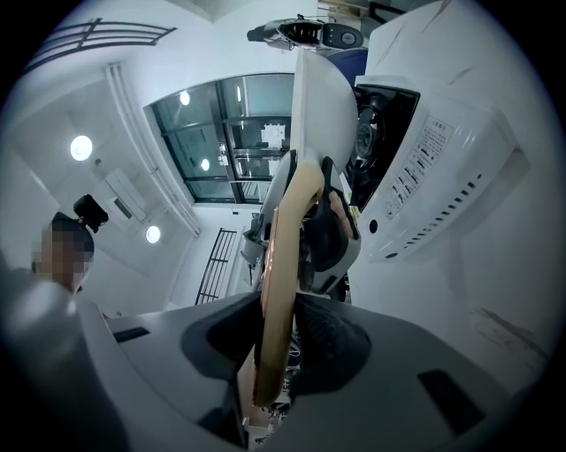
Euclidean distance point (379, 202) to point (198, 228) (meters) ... 6.02
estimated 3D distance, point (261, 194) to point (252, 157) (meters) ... 1.27
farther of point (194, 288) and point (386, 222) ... point (194, 288)
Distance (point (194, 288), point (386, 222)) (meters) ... 5.08
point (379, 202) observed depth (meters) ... 0.18
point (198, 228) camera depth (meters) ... 5.04
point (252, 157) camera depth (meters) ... 3.08
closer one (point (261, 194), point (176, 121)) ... point (176, 121)
